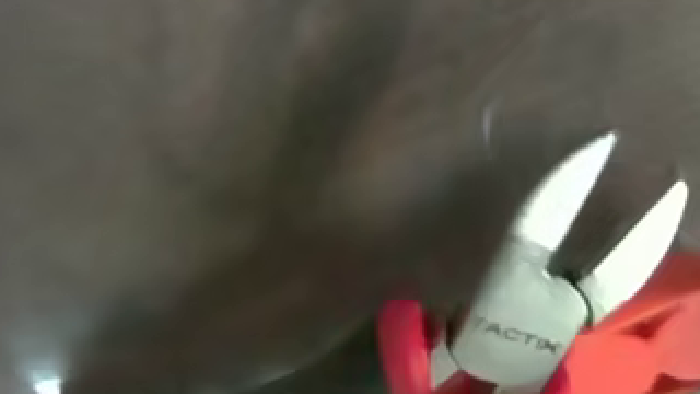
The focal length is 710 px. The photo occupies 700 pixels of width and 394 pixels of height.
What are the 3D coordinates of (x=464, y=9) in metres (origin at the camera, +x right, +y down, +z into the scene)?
(0.016, -0.025, 0.097)

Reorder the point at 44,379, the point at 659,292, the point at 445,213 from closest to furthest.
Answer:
the point at 659,292 < the point at 445,213 < the point at 44,379

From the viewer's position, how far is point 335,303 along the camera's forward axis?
0.382 feet

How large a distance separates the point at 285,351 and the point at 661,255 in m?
0.063

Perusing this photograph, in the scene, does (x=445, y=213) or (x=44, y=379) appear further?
(x=44, y=379)

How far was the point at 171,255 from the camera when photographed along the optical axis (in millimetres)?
117

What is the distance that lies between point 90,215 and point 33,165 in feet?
0.034

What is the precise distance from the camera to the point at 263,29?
0.335ft

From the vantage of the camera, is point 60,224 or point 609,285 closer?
point 609,285

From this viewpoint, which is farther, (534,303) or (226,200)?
(226,200)

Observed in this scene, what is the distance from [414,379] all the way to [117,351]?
0.192ft

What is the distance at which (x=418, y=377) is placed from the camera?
92 mm

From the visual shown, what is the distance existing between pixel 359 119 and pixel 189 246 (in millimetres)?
35

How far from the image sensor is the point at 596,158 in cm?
9.8

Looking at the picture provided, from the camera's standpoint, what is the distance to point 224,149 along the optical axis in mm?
109

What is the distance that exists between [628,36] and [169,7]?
2.45 inches

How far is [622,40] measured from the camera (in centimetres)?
9.6

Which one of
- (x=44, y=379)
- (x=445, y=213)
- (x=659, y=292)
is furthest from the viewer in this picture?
(x=44, y=379)

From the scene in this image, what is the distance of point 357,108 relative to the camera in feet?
0.342

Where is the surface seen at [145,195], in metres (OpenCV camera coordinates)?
(-0.030, 0.000, 0.114)

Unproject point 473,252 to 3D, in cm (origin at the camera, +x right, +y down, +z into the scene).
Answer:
(1.9, 0.9, 11.0)

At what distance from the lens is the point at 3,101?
0.365 ft
